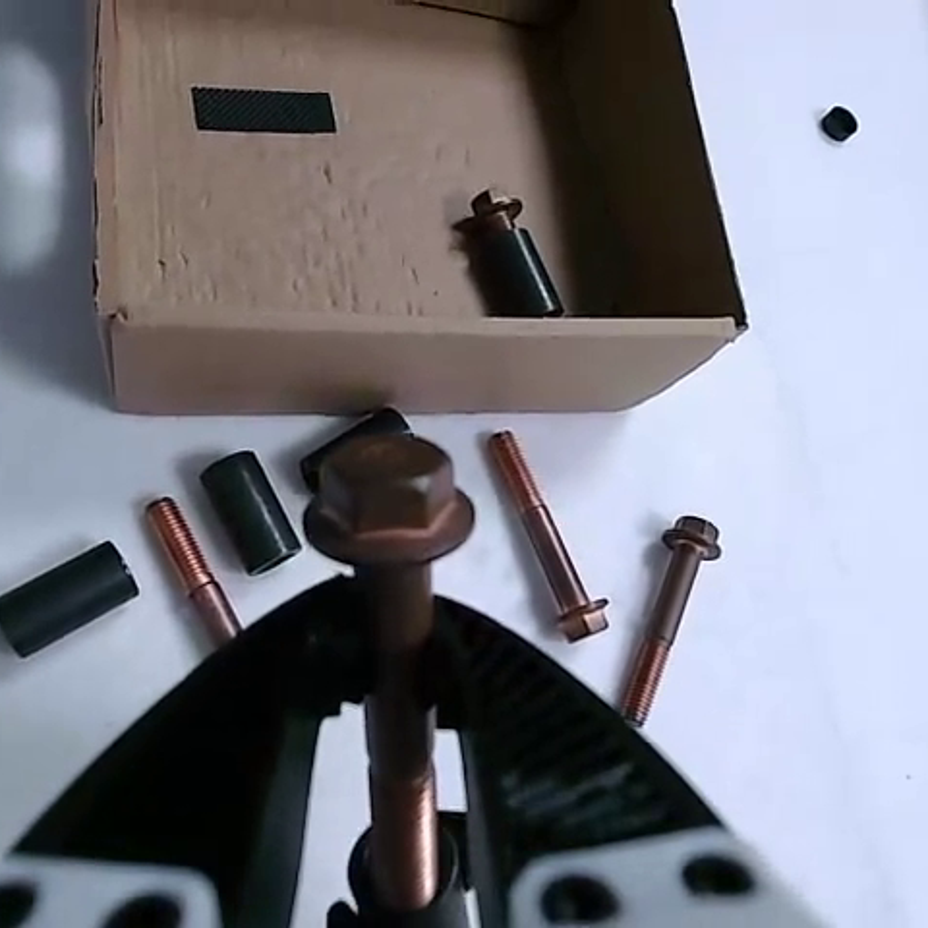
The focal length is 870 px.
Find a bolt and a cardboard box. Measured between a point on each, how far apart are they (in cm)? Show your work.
Bolt: at (387, 499), depth: about 11.2 cm
Cardboard box: at (399, 360), depth: about 24.9 cm
Offset across the image: about 3.5 cm
Depth offset = 24.9 - 11.2 = 13.7 cm
Total distance = sqrt(offset across the image^2 + depth offset^2) = sqrt(3.5^2 + 13.7^2) = 14.1 cm
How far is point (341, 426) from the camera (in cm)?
28.6
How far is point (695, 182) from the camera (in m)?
0.30
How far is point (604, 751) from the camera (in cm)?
9.5
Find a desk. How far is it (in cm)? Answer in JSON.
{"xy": [899, 486], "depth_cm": 35.4}
